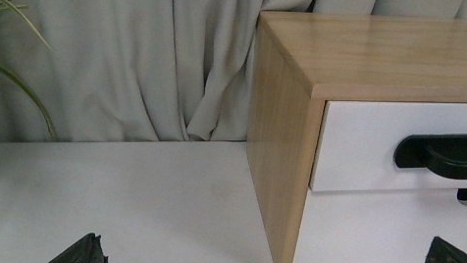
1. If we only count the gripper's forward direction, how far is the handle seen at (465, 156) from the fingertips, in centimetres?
Close to 18.3 centimetres.
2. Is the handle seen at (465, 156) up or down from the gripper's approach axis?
You'd move down.
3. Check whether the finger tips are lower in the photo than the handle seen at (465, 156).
Yes.
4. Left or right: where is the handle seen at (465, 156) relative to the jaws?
For the handle seen at (465, 156), it's right.
